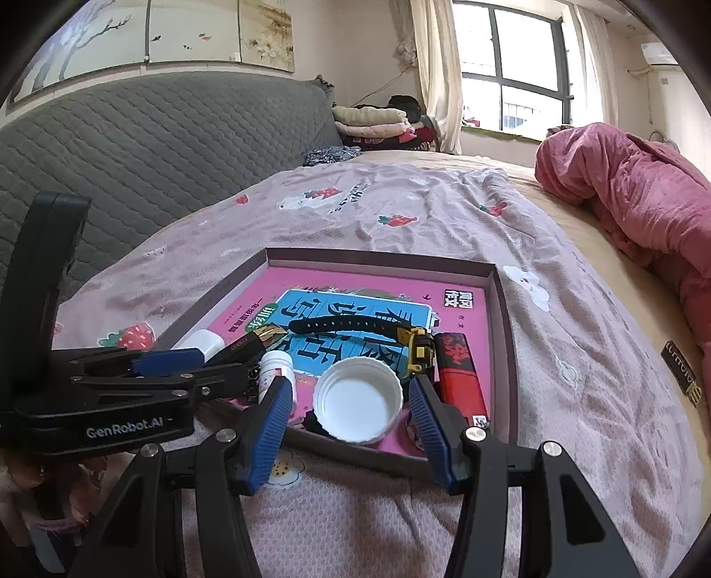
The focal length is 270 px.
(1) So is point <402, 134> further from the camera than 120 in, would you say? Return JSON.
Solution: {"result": false}
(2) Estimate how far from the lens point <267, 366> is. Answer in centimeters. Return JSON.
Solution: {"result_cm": 18.8}
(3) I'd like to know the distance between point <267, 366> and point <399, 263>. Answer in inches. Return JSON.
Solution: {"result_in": 7.7}
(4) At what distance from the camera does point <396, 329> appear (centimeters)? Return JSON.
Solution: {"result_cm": 21.0}
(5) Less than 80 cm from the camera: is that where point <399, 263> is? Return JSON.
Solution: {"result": true}
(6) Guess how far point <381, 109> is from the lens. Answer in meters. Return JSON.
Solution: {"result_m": 1.501}
